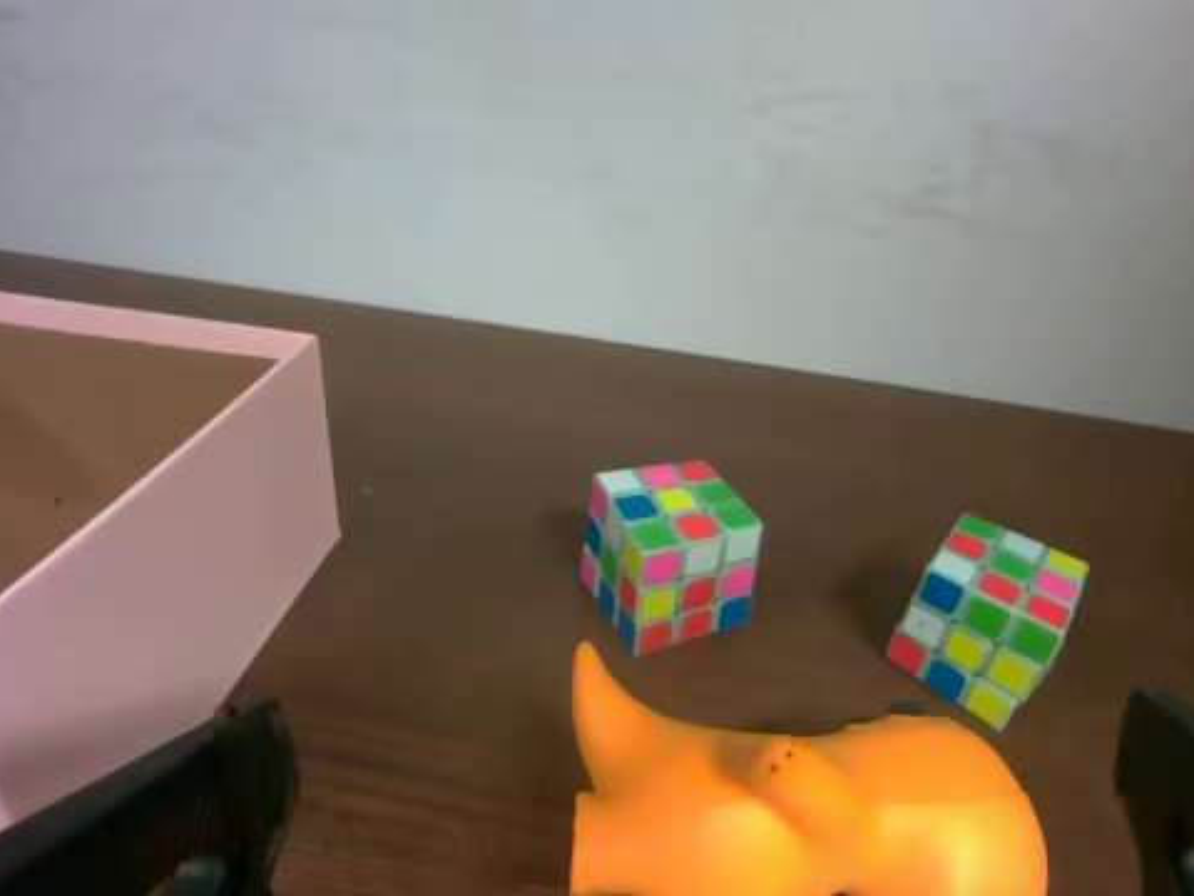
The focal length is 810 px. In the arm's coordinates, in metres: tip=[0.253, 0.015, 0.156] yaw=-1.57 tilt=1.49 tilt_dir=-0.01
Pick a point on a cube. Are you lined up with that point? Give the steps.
Cube: at (672, 523)
Spot straight below the gripper: below the picture
Error right in the picture ≈ 0.009 m
Error up in the picture ≈ 0.204 m
Picture right, in the arm's axes = (cos(yaw), sin(yaw)) = (cos(-1.57), sin(-1.57)) = (0.001, -1.000)
Picture up, in the arm's axes = (-sin(yaw), cos(yaw)) = (1.000, 0.001)
Move = error right · picture right + error up · picture up = 0.009 · (0.001, -1.000) + 0.204 · (1.000, 0.001) = (0.204, -0.009) m
New position = tip + move = (0.253, 0.015) + (0.204, -0.009) = (0.457, 0.006) m
Distance to move = √(0.204² + (-0.009)²) = 0.204 m
Lined up (within 0.02 m)? 0.204 ≥ 0.02, so no
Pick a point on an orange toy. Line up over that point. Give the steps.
Orange toy: at (876, 810)
Spot straight below the gripper: below the picture
Error right in the picture ≈ 0.067 m
Error up in the picture ≈ 0.077 m
Picture right, in the arm's axes = (cos(yaw), sin(yaw)) = (cos(-1.57), sin(-1.57)) = (0.001, -1.000)
Picture up, in the arm's axes = (-sin(yaw), cos(yaw)) = (1.000, 0.001)
Move = error right · picture right + error up · picture up = 0.067 · (0.001, -1.000) + 0.077 · (1.000, 0.001) = (0.077, -0.067) m
New position = tip + move = (0.253, 0.015) + (0.077, -0.067) = (0.330, -0.052) m
Distance to move = √(0.077² + (-0.067)²) = 0.102 m
Already lined up (within 0.02 m)? 0.102 ≥ 0.02, so no
